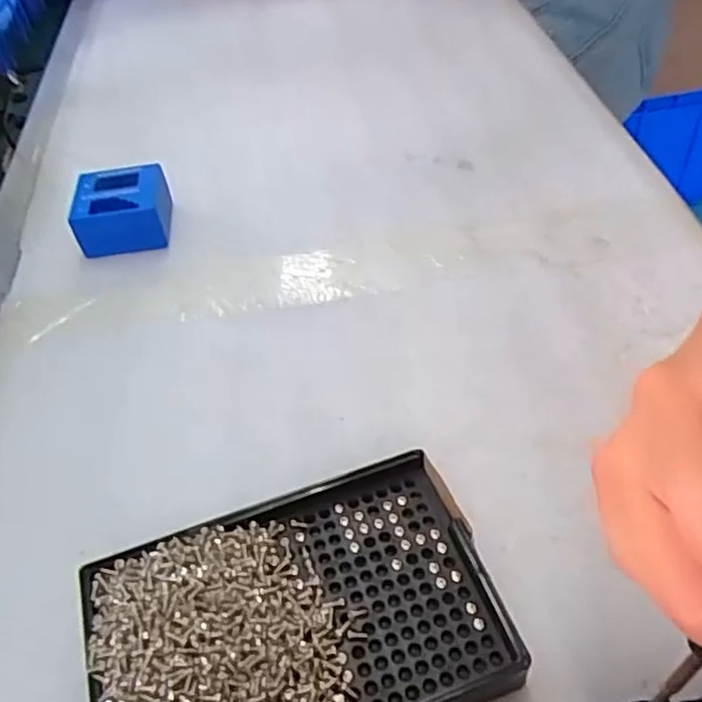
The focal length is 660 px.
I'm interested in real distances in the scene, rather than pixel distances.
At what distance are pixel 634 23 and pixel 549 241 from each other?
1.582 ft

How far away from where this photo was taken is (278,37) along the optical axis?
56.4 cm

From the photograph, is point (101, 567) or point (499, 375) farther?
point (499, 375)

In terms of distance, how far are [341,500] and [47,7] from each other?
70.1cm

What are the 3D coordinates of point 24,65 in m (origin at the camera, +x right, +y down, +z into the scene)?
(-0.305, -0.267, 0.621)

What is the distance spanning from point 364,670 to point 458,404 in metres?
0.130

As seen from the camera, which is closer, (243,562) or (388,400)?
(243,562)

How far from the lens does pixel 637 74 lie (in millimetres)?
740

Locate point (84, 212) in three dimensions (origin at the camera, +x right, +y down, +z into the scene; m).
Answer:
(-0.154, -0.079, 0.380)

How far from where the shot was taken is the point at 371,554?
9.55 inches

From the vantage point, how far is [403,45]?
53.0 cm

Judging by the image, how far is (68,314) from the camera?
14.32 inches

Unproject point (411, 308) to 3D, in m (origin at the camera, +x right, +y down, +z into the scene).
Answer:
(0.032, -0.022, 0.349)

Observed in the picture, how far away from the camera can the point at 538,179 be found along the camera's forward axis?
1.348 ft

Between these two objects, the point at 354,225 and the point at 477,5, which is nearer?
the point at 354,225

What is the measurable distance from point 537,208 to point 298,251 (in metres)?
0.143

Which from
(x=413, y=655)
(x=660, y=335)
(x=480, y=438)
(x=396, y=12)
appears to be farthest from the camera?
(x=396, y=12)

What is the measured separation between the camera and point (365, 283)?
0.364 metres

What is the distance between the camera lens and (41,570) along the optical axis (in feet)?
0.861

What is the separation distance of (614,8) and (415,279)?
527 millimetres

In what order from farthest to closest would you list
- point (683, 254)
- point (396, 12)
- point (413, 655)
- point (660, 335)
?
point (396, 12)
point (683, 254)
point (660, 335)
point (413, 655)

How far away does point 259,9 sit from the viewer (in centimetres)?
60.0

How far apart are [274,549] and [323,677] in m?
0.049
